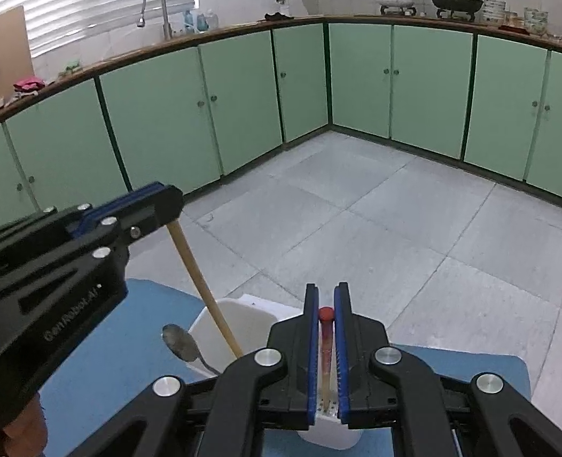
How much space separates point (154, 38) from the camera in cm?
157.7

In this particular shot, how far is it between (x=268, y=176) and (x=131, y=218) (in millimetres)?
1612

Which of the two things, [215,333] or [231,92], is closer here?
[215,333]

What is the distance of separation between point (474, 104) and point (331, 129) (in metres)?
1.039

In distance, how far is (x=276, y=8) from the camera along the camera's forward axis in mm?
2004

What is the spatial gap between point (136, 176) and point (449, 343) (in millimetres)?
1388

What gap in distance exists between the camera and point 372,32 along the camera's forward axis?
4.989 ft

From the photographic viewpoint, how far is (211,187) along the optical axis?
67.62 inches

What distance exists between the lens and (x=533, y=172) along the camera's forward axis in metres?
1.229

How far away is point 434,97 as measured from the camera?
146.3 centimetres

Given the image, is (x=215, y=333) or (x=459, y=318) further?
(x=459, y=318)

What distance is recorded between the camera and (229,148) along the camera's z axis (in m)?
1.640

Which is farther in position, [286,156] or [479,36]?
[286,156]

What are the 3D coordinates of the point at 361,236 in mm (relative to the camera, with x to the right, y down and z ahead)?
(313, 33, 1258)

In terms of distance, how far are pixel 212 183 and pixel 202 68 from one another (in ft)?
2.050

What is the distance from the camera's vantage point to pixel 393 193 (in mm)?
1461

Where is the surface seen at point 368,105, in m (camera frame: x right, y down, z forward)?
(0.516, -0.737, 1.818)

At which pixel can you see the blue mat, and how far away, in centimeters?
(478, 364), 29.7 centimeters
